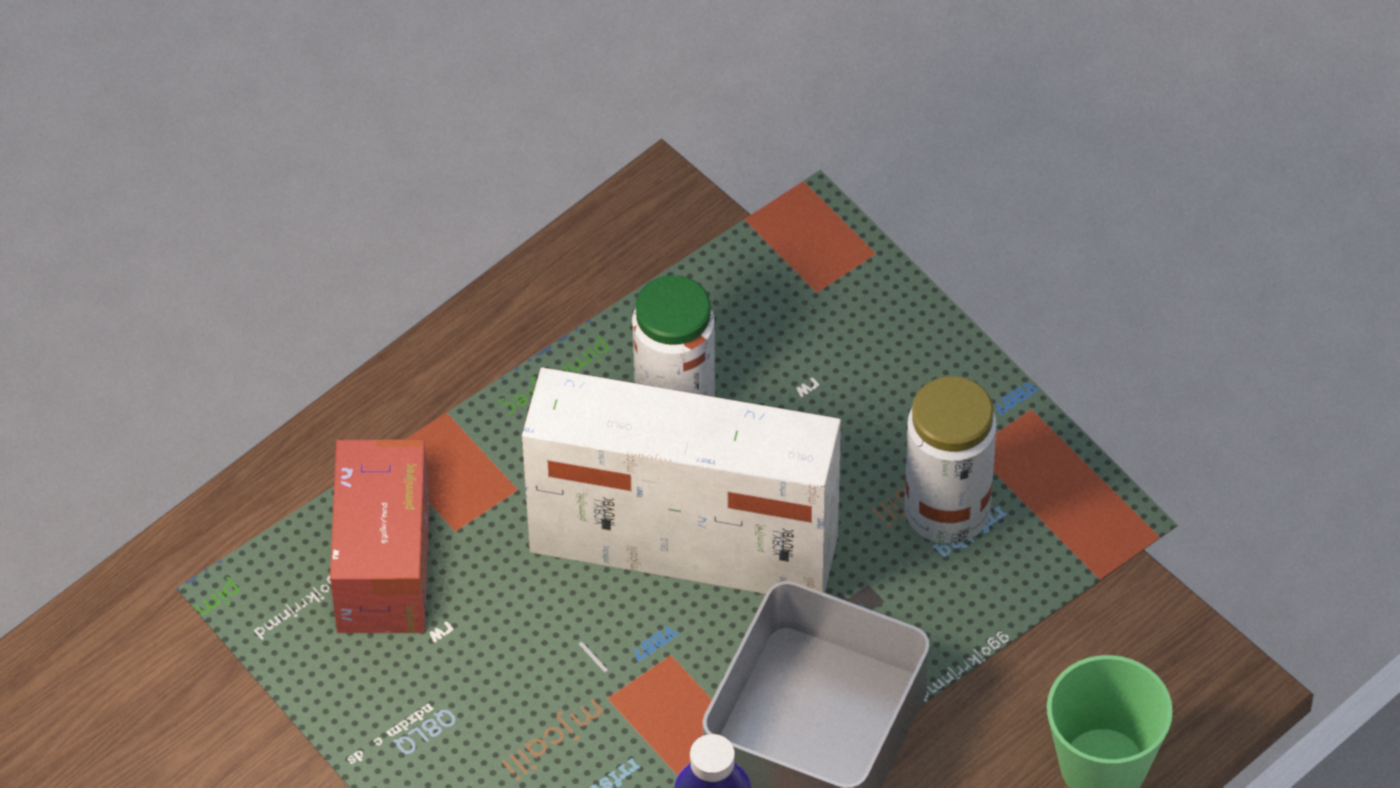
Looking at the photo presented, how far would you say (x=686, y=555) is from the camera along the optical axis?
390.2 centimetres

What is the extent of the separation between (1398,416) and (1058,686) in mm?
1266

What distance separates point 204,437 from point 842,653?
1233mm

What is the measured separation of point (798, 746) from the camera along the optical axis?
3.847 m

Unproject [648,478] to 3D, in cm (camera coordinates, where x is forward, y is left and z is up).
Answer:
(382.6, 3.7, -6.1)

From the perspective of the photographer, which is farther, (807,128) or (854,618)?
(807,128)

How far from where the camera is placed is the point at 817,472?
379.3 centimetres

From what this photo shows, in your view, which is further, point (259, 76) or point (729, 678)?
point (259, 76)

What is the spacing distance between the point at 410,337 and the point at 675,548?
0.304 metres

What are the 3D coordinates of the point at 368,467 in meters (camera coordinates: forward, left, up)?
(3.897, 0.245, -0.054)

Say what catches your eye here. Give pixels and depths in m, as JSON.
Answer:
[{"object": "box", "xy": [380, 536], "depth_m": 3.863}, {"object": "bin", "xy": [820, 692], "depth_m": 3.872}]

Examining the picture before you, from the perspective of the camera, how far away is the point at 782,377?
4.032 meters

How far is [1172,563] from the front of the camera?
4.884 meters

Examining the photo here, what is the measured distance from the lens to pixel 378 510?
3.876 meters

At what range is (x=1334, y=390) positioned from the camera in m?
4.990

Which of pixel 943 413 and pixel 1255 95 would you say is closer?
pixel 943 413

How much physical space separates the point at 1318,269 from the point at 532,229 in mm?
758

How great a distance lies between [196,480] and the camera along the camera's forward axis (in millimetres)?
4945
